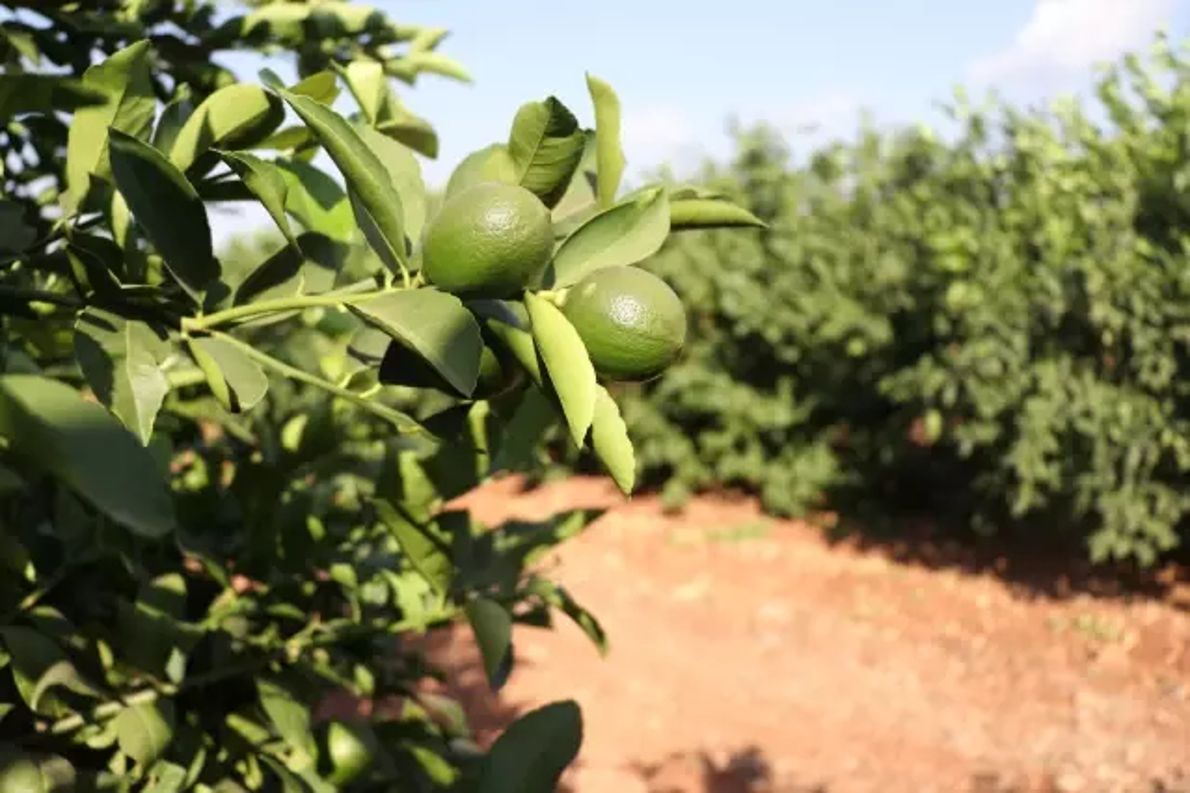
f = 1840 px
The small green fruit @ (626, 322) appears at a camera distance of 27.2 in.
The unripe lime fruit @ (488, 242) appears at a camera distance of 27.0 in.
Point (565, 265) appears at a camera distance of 28.7 in.
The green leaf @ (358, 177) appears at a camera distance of 27.4 in.
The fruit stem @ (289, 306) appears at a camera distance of 29.2 in.
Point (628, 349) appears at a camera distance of 27.4 in.
